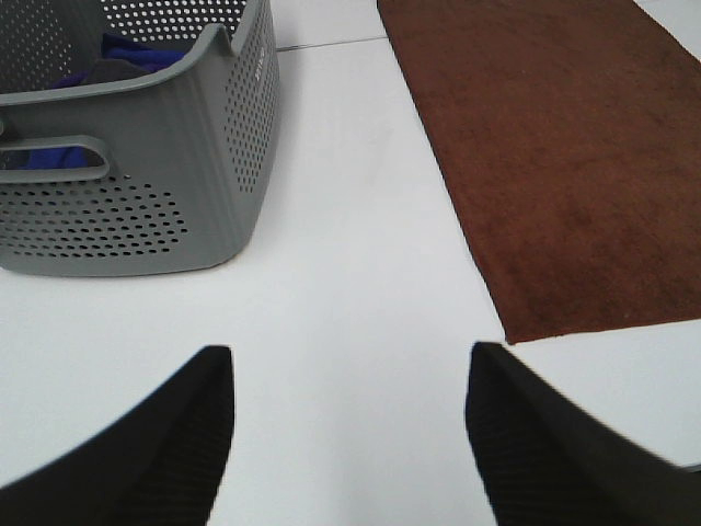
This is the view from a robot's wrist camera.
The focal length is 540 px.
How far away does point (454, 103) sit from the point where this was shot? No need to be exact. Don't use digits.
twenty-four inches
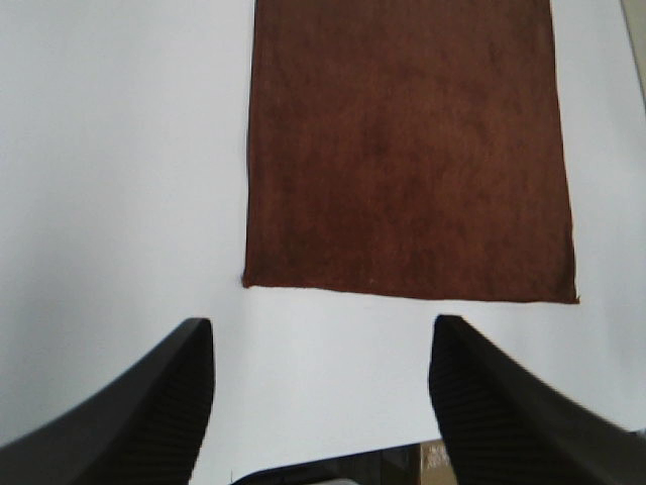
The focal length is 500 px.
How far away does point (339, 327) sit from the point where this was shot? No need to be exact. Don't use digits.
thirteen inches
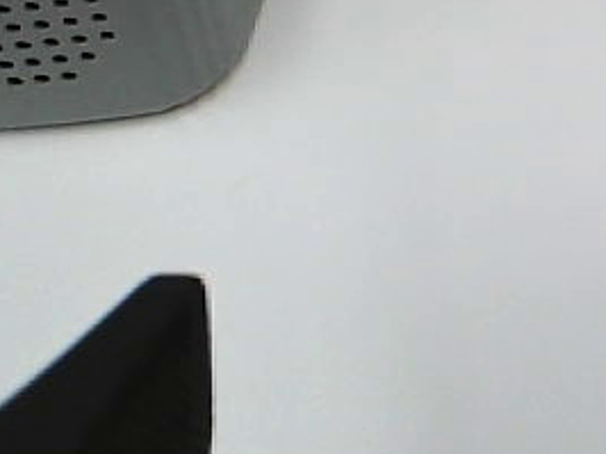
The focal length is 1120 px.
How far away does point (445, 42) sit from the point where this was shot? No need to be exact. Don't use digits.
nineteen inches
